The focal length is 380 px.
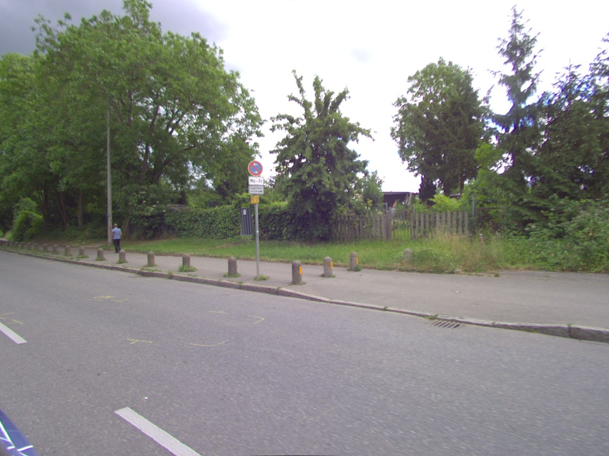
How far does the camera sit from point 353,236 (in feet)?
62.5

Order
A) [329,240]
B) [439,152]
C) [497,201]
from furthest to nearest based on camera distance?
[439,152]
[329,240]
[497,201]

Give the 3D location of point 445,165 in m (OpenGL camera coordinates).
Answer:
(11.06, 4.78, -30.14)

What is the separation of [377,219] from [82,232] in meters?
29.9

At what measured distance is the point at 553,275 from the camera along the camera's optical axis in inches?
405

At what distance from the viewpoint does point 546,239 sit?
1319 cm

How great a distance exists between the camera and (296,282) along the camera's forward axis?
9.25 meters

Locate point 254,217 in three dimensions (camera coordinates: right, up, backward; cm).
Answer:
(-297, 62, -2242)

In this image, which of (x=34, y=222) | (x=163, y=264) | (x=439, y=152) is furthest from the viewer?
(x=34, y=222)

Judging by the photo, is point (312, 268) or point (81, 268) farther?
point (81, 268)

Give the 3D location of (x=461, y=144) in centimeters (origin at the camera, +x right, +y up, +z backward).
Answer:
(1111, 570, -2708)

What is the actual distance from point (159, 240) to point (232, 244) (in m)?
7.84

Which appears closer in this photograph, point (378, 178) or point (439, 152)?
point (439, 152)

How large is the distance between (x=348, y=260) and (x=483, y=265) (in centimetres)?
447

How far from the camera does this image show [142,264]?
16046 millimetres

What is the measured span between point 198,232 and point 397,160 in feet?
70.5

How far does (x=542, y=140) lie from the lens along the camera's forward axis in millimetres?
14067

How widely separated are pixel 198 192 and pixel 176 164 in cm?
332

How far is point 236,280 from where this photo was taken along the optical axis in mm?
10473

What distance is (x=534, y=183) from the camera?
14636 millimetres

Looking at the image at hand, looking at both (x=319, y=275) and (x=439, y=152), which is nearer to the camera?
(x=319, y=275)

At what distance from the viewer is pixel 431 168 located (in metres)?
29.1

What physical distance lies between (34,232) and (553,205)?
51743 millimetres
